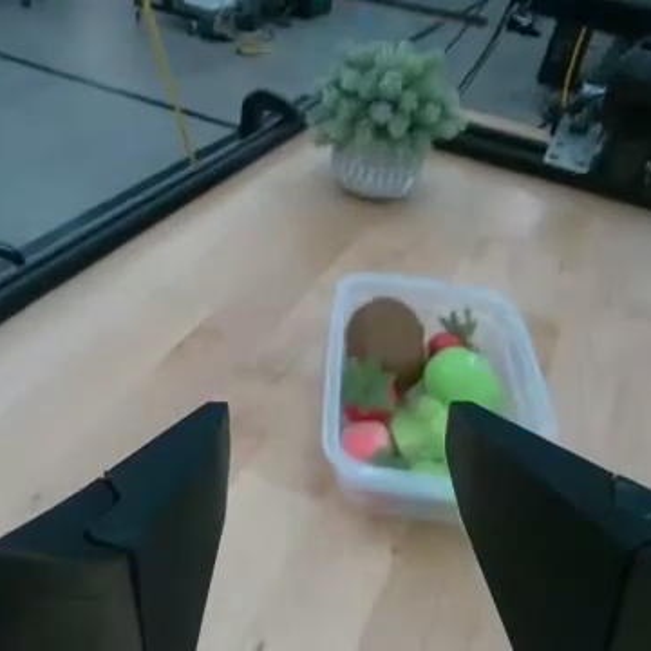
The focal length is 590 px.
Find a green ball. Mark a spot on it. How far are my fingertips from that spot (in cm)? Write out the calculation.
Where the fingertips would meet: at (344, 434), depth ≈ 11.0 cm
Green ball: at (460, 380), depth ≈ 33.7 cm
Forward = object depth - fingertip depth = 33.7 - 11.0 = 22.7 cm
Right of the fingertips ≈ 8.8 cm
Down from the fingertips ≈ 0.9 cm
Straight-line distance = √(forward² + right² + down²) = √(22.7² + 8.8² + 0.9²) = 24.4 cm
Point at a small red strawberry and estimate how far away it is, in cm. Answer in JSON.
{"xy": [443, 340], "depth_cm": 38.5}
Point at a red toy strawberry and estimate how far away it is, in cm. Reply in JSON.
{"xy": [367, 382], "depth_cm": 33.7}
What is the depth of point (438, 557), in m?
0.297
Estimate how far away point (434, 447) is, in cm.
31.1
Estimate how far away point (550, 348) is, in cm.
43.9
